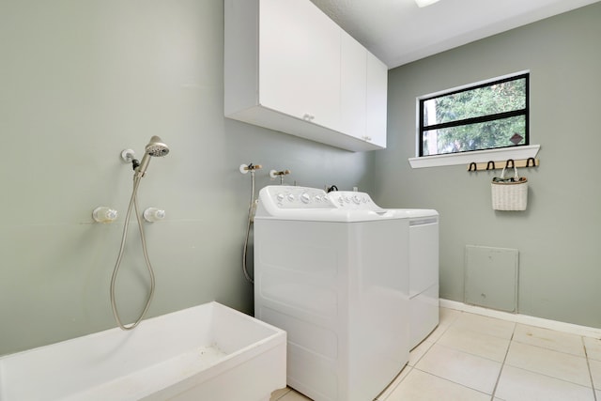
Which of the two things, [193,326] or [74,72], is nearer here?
[74,72]

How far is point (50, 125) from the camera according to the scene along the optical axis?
1095 millimetres

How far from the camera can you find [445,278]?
8.59ft

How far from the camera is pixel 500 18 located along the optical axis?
85.0 inches

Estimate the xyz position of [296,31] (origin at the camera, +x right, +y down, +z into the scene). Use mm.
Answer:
(-25, -1004, 1614)

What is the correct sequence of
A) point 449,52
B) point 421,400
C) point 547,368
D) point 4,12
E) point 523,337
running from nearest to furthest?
point 4,12
point 421,400
point 547,368
point 523,337
point 449,52

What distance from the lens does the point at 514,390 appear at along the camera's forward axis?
1392 millimetres

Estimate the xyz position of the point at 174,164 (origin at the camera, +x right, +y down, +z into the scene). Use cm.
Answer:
(-68, -19, 146)

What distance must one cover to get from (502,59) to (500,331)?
2242mm

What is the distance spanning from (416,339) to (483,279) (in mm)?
1054

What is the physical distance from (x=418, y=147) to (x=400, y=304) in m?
1.89

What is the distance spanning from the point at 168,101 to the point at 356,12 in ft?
5.15

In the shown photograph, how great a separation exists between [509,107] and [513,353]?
197 cm

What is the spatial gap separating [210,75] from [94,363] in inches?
60.7

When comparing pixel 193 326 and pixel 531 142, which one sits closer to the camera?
pixel 193 326

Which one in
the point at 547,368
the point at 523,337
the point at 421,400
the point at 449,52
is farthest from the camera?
the point at 449,52

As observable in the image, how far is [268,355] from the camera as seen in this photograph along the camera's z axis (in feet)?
3.51

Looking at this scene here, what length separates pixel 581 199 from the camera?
2.00 meters

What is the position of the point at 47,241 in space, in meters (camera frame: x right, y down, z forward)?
(-1.01, 0.16, 1.08)

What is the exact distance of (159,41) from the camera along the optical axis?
4.63 ft

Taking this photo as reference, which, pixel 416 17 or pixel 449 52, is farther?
pixel 449 52

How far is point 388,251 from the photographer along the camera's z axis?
141cm

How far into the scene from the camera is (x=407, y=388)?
1.42m
